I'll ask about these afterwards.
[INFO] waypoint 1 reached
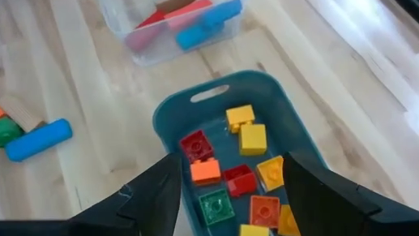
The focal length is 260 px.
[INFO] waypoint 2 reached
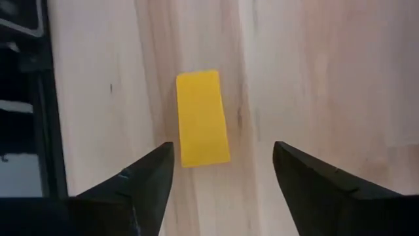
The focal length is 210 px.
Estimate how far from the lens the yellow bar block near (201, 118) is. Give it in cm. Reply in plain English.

The distance from the camera to the yellow bar block near (201, 118) is 13.6 centimetres.

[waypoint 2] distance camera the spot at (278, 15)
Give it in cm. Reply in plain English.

From where the picture was taken, the spot at (278, 15) is about 15.0 centimetres away.

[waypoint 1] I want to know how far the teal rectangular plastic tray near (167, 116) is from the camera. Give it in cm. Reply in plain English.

The camera is separated from the teal rectangular plastic tray near (167, 116) by 29.4 centimetres.

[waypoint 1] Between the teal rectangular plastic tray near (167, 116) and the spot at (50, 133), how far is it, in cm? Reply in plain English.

Measured in 3D, the distance from the spot at (50, 133) to the teal rectangular plastic tray near (167, 116) is 16.6 centimetres.

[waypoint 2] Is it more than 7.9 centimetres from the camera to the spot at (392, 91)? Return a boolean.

true

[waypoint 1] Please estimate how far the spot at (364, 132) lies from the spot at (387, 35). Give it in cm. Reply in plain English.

A straight line from the spot at (364, 132) to the spot at (387, 35) would be 18.2 centimetres long.

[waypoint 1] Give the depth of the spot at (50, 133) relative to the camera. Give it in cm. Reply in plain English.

The scene depth at the spot at (50, 133) is 33.9 centimetres.

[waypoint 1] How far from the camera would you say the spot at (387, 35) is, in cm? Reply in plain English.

The spot at (387, 35) is at a depth of 41.6 centimetres.

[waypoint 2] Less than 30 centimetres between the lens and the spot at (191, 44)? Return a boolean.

true

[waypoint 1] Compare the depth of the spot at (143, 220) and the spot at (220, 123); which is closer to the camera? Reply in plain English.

Of the spot at (143, 220) and the spot at (220, 123), the shallower in depth is the spot at (143, 220).

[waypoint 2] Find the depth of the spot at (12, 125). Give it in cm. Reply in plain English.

The spot at (12, 125) is at a depth of 16.0 centimetres.

